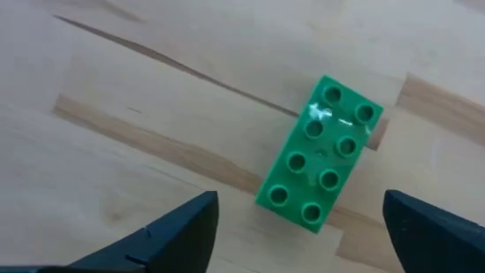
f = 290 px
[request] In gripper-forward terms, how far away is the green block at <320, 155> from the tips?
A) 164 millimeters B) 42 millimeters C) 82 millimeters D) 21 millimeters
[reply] D
